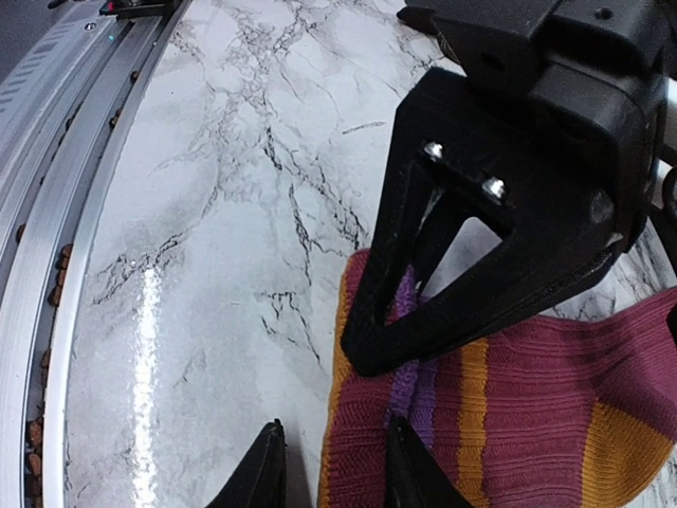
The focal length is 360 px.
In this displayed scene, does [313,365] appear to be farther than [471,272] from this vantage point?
Yes

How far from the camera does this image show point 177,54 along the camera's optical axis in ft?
0.659

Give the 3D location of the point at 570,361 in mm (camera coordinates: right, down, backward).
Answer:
(101, 46, -125)

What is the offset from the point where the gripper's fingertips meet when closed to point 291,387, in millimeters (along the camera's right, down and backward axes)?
(-13, -9, -16)

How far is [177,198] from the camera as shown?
0.459ft

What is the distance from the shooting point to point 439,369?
0.115 metres

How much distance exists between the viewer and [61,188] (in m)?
0.134

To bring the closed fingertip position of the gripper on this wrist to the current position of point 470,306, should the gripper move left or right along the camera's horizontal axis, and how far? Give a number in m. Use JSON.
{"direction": "right", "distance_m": 0.031}

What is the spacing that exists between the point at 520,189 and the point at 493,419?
8.3cm

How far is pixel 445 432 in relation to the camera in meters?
0.104

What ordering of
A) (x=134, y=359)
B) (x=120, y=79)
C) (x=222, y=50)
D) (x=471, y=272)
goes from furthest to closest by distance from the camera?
(x=222, y=50), (x=120, y=79), (x=134, y=359), (x=471, y=272)

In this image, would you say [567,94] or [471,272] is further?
[471,272]

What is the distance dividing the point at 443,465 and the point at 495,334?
0.172 ft

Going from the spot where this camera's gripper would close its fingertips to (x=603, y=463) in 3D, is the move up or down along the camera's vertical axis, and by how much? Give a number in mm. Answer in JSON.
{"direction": "down", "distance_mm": 33}

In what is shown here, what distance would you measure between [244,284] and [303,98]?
0.385 ft

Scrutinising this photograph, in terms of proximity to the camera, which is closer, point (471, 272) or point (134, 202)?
point (471, 272)

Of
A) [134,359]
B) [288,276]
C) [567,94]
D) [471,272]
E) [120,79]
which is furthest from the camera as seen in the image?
[120,79]

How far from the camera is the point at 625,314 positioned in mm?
133

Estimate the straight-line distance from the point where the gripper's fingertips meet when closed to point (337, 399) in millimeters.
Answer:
14

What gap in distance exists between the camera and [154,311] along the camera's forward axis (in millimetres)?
114

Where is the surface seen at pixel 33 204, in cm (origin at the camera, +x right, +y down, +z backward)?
(-13.4, -2.1, -12.6)

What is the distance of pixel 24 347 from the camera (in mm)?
96

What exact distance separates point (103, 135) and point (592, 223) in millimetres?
200

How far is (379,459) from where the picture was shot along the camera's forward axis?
0.090 metres

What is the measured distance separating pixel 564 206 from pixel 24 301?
171mm

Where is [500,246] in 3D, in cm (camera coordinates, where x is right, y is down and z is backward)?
(3.7, -0.1, -7.4)

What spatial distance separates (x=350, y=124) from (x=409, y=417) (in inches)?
5.70
